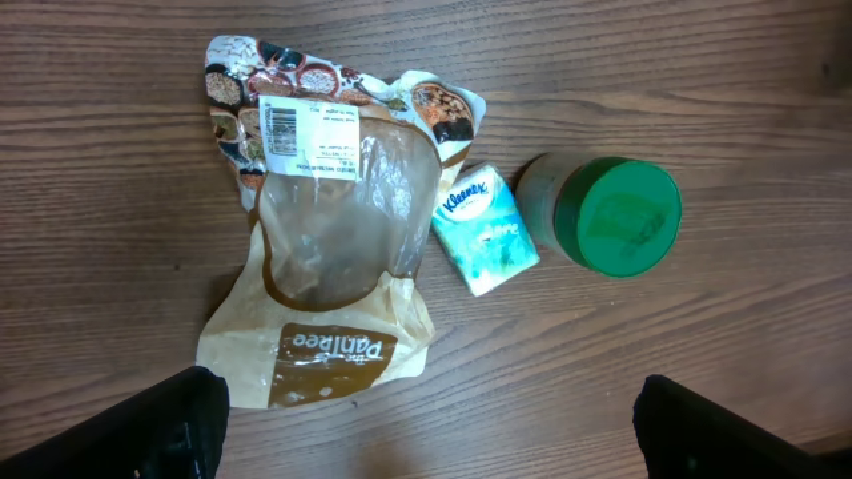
Prompt: Find the true width of the green-lidded jar at pixel (599, 204). Measure in cm. Answer in JSON.
Response: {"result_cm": 6.2}

Prompt: Identify whichever of the teal tissue pack at pixel (477, 224) and the green-lidded jar at pixel (599, 204) lies farther from the camera. Answer in JSON.
Response: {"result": "teal tissue pack"}

Prompt: The teal tissue pack at pixel (477, 224) width? Measure in cm. Answer in JSON.
Response: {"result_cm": 5.3}

Prompt: Actual length of the green-lidded jar at pixel (599, 204), please. Measure in cm. Answer in JSON.
Response: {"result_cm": 9.6}

